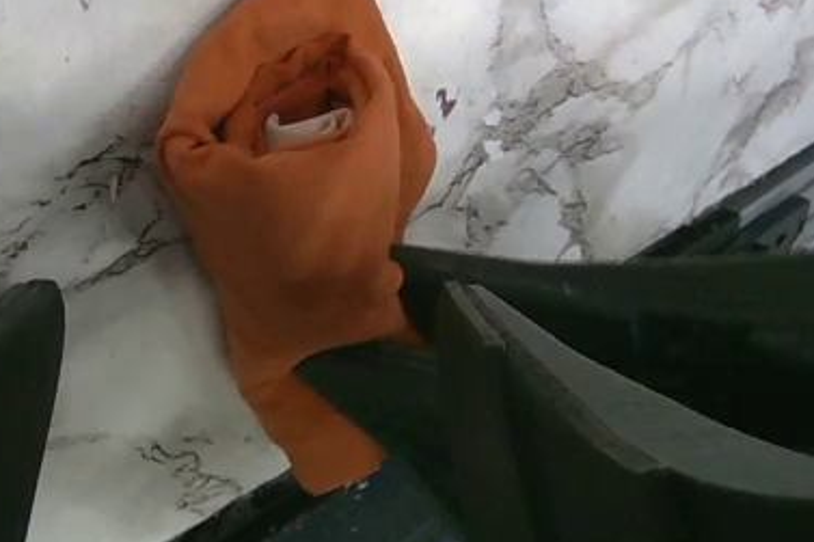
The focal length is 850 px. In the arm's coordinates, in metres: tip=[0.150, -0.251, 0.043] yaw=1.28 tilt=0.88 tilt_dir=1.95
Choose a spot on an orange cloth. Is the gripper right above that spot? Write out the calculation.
Orange cloth: pixel (294, 227)
Where the gripper would land: (138, 244)
Gap right in the image ≈ 0.009 m
Gap up in the image ≈ 0.012 m
Image right, in the arm's axes = (cos(yaw), sin(yaw)) = (cos(1.28), sin(1.28)) = (0.287, 0.958)
Image up, in the arm's axes = (-sin(yaw), cos(yaw)) = (-0.958, 0.287)
Move = gap right · image right + gap up · image up = 0.009 · (0.287, 0.958) + 0.012 · (-0.958, 0.287) = (-0.009, 0.012) m
New position = tip + move = (0.150, -0.251) + (-0.009, 0.012) = (0.141, -0.239) m
Distance to move = √((-0.009)² + 0.012²) = 0.015 m
Lined up (within 0.02 m)? 0.015 < 0.02, so yes
